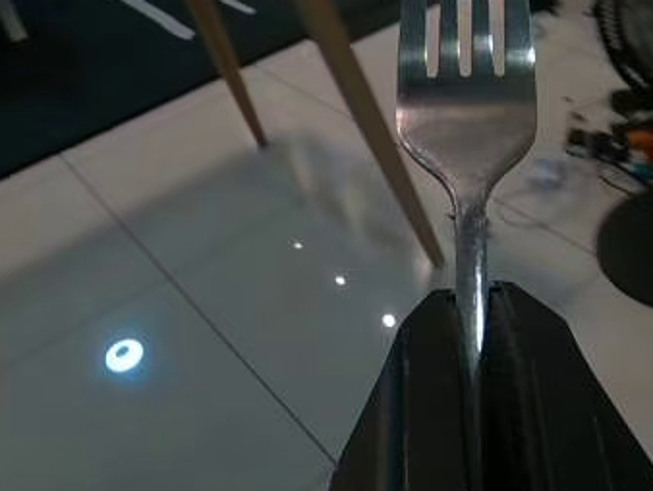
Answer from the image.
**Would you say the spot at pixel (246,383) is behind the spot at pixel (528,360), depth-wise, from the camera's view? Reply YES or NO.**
YES.

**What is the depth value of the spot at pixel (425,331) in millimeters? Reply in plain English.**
It's roughly 87 mm from the lens.

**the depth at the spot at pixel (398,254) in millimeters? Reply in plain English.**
I'd say 1317 mm.

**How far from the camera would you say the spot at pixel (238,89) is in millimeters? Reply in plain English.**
It's 1552 mm away.

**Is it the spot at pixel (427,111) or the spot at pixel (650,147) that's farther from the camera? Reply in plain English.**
The spot at pixel (650,147) lies farther out.

